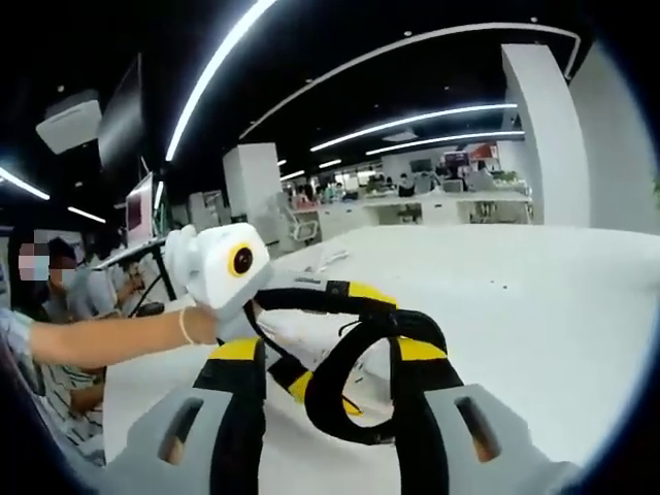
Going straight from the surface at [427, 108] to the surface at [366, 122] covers 4.6 ft.
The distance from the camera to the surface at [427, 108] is 11.3 ft.
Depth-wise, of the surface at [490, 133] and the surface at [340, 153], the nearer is the surface at [490, 133].
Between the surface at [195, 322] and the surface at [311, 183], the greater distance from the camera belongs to the surface at [311, 183].
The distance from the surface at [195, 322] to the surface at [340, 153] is 18.0 ft.
